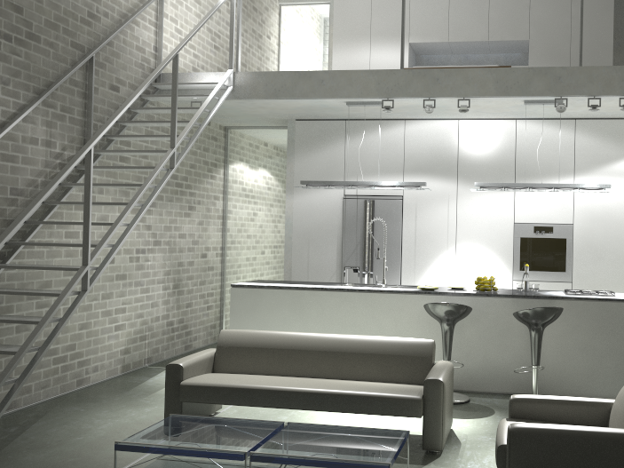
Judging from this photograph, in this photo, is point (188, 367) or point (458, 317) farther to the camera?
point (458, 317)

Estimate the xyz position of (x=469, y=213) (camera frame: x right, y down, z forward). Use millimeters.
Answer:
(1944, -251, 9574)

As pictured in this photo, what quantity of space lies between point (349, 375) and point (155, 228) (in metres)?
3.74

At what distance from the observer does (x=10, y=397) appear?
5160 millimetres

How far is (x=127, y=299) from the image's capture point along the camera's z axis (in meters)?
8.51

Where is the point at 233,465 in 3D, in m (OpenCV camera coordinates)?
(-0.51, 1.51, 5.21)

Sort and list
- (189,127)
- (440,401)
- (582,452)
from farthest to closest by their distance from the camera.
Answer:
(189,127) > (440,401) > (582,452)

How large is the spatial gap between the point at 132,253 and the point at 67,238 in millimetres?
1268

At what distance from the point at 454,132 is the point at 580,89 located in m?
2.06

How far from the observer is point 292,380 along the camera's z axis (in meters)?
5.99

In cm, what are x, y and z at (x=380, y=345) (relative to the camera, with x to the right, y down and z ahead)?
(54, 89, 625)

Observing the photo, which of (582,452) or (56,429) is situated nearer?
(582,452)

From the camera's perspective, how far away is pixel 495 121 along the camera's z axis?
950cm

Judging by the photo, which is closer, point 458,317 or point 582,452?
point 582,452

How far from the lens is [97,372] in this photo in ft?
26.1

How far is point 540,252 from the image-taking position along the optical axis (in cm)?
935

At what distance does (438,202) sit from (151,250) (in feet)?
11.4

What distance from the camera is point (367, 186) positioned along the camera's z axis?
8782 mm

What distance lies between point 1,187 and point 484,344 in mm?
4571

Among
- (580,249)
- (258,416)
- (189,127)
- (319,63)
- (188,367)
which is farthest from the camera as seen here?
(319,63)

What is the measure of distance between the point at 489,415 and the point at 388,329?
1.53 meters

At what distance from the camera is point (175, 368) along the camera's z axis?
5.97 m

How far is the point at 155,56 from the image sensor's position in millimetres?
8990
